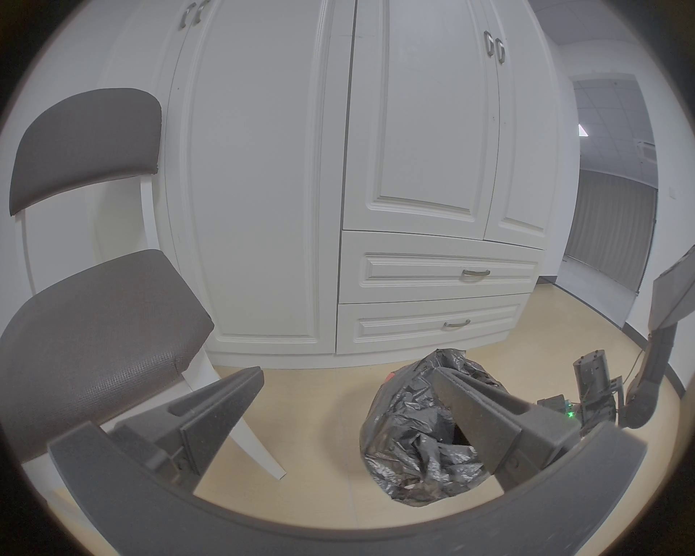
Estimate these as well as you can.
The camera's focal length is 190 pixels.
[request] Let me know the depth of pixel (x=297, y=117). I need it in centimeters.
[reply] Around 28.3 centimeters.
[request] Could you estimate how far pixel (x=506, y=283) is from the camera? I need it in centimeters.
[reply] 53.0 centimeters.
[request] How far off is pixel (x=408, y=420) from whoever took this picture? I need it in centimeters.
[reply] 20.4 centimeters.
[request] Estimate, in the real 3D scene, the distance from pixel (x=408, y=420) to pixel (x=289, y=325). I need it in centimeters.
[reply] ~36.5 centimeters
